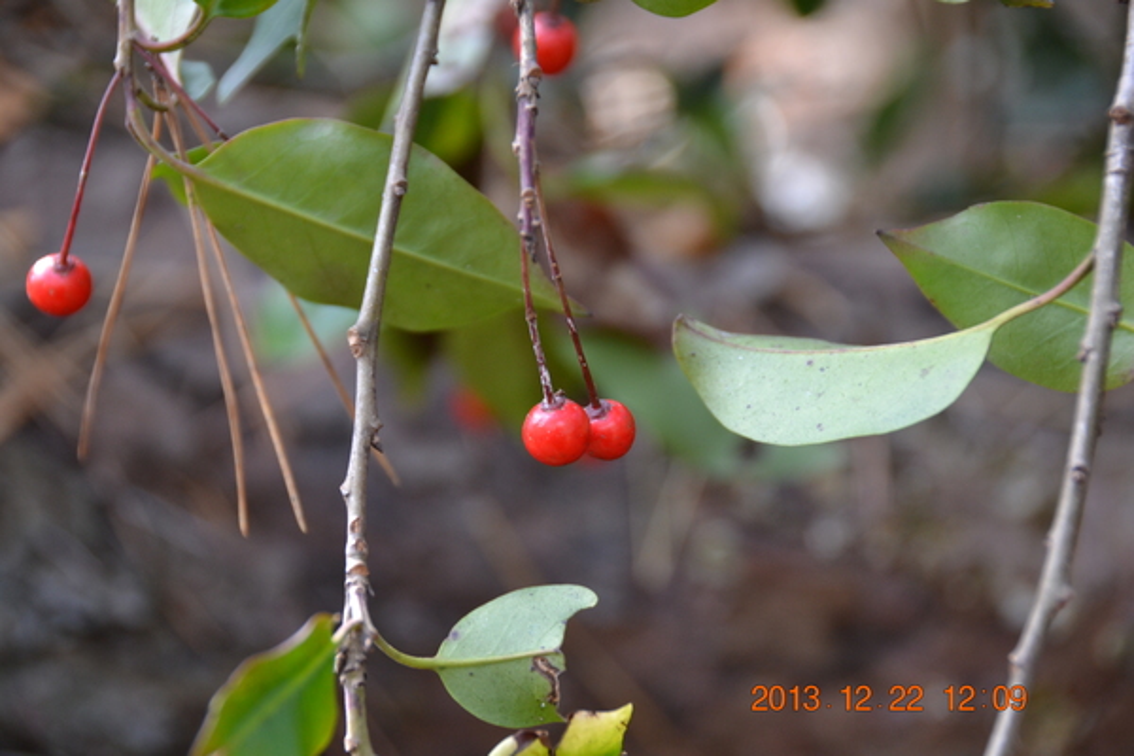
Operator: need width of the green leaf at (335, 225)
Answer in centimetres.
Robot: 2.2 cm.
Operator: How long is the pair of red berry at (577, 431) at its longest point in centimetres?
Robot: 1.4 cm.
